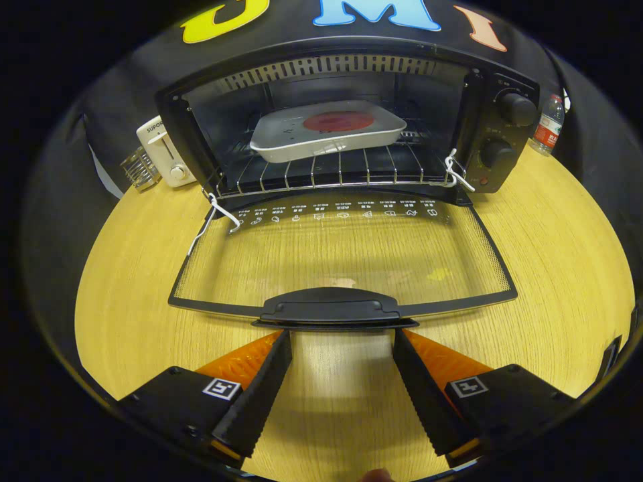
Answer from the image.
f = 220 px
[request] Estimate the camera's range to the black toaster oven @ (x=494, y=134). Measure in centimeters. Return JSON.
[reply] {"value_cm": 12.5}
[request] Estimate the camera's range to point (x=248, y=221). Measure in centimeters. Return JSON.
[reply] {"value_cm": 23.1}
[request] Estimate the camera's range to point (x=481, y=157). Measure in centimeters. Return JSON.
[reply] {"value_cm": 15.4}
